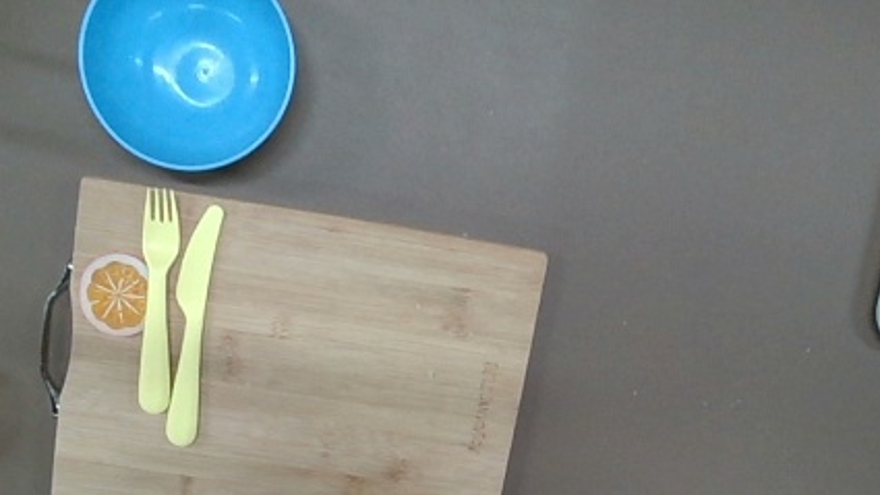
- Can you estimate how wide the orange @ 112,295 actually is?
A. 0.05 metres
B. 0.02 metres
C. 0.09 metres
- A.
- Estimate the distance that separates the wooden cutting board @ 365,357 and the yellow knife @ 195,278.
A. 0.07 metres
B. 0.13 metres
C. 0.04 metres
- B.
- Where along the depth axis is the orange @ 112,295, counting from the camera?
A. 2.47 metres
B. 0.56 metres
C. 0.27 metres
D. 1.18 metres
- B.
